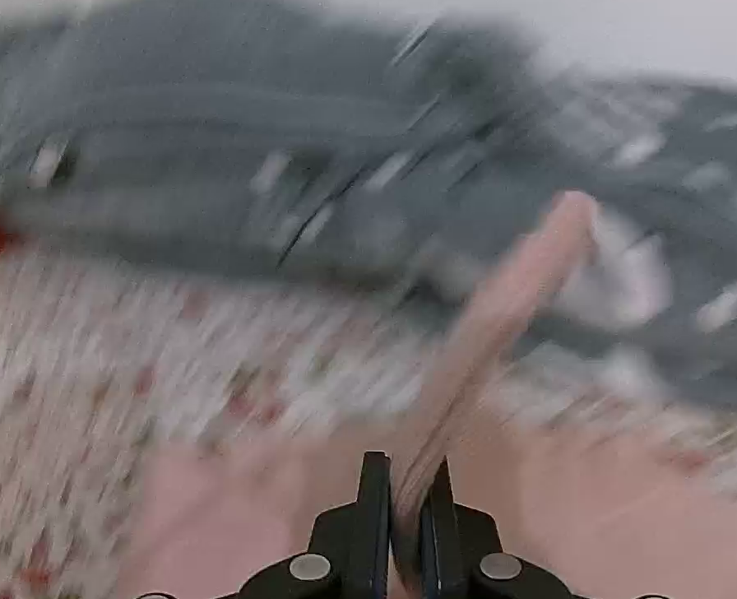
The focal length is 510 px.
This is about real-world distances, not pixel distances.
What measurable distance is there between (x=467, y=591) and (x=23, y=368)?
0.450 metres

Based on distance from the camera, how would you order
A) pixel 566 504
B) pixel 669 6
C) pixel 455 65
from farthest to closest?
pixel 669 6 > pixel 455 65 > pixel 566 504

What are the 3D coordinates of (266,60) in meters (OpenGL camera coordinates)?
(-0.094, 0.216, -0.416)

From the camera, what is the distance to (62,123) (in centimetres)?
41.0

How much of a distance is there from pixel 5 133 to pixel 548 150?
0.557m

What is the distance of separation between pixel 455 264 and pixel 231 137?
0.211 meters

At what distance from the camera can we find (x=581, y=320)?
1.051 ft

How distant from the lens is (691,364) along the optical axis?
29.8 centimetres

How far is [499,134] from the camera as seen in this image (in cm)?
36.1

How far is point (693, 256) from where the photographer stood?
0.292 metres

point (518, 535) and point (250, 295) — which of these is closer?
point (518, 535)

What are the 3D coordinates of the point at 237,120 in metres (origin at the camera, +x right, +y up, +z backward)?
(-0.109, 0.148, -0.392)

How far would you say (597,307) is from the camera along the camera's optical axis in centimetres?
31.3

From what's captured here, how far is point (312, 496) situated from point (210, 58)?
0.379 meters

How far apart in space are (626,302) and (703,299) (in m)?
0.056

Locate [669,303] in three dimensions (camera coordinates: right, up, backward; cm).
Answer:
(19.9, 0.1, -29.5)

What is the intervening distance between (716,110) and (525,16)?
26.1 cm

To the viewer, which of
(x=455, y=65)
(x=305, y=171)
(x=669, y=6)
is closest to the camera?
(x=455, y=65)

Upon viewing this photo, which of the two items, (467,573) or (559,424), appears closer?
(467,573)

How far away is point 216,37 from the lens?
0.424 meters

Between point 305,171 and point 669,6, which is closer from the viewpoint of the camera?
point 305,171

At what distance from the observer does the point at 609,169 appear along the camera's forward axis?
0.328 metres

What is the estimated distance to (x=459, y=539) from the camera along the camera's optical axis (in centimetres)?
8.2
